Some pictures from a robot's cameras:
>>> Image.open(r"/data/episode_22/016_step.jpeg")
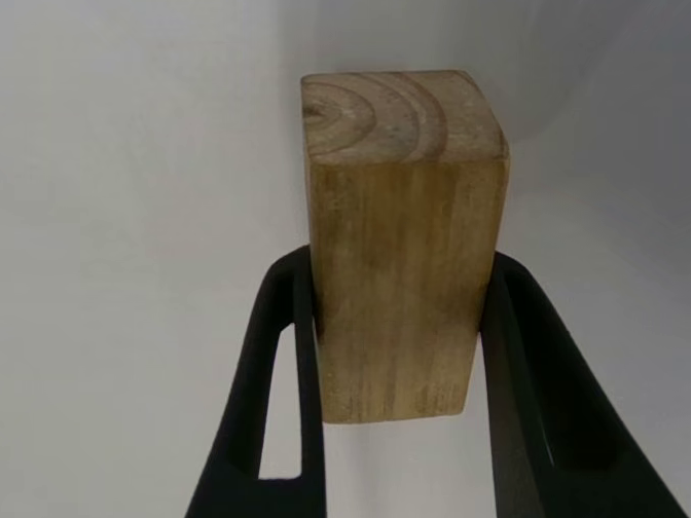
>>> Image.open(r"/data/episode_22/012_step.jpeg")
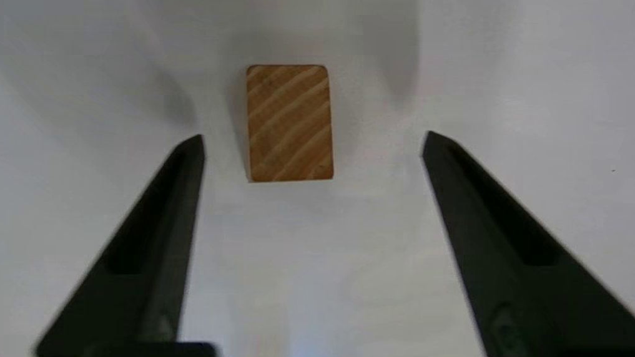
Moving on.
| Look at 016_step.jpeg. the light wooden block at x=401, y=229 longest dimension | 6.3 centimeters |
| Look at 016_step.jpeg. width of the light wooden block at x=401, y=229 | 2.9 centimeters |
